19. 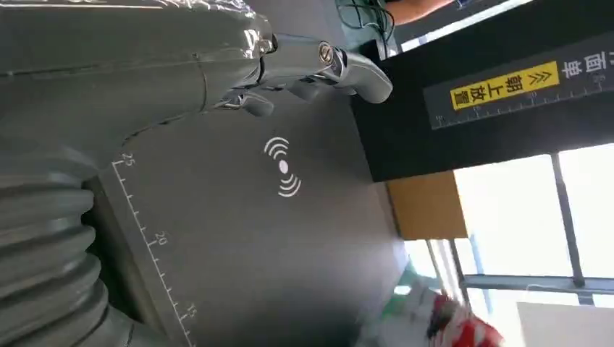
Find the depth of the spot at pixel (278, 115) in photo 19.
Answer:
31.9cm.
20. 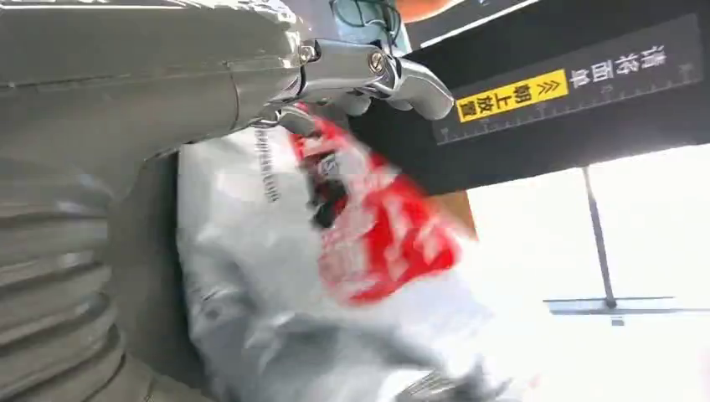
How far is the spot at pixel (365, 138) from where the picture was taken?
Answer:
42.0cm, roughly.
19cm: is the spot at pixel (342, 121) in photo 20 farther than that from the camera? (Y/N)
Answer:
Y.
